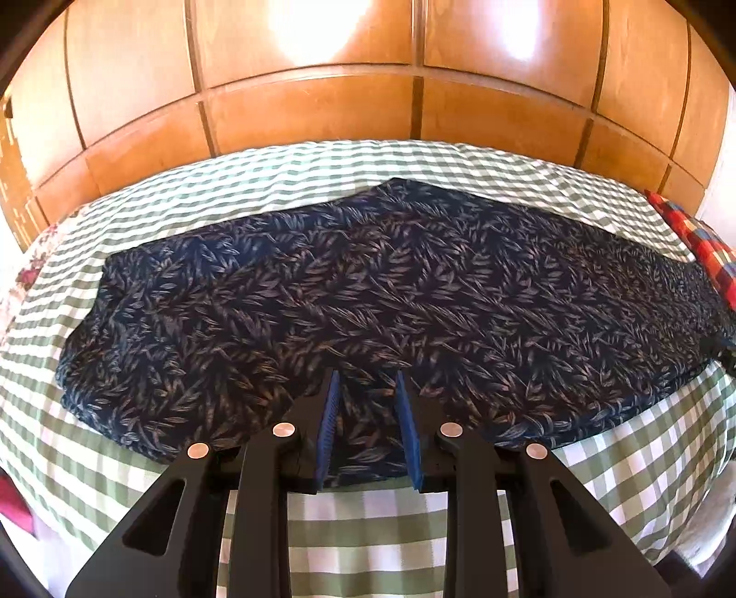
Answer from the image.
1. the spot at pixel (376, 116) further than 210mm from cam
yes
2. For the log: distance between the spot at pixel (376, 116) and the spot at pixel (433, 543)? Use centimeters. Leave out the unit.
56.8
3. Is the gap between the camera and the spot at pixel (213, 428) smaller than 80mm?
no
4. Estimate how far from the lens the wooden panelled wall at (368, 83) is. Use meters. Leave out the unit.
0.380
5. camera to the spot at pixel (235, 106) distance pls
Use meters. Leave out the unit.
0.393
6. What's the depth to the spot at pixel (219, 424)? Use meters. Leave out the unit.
0.115
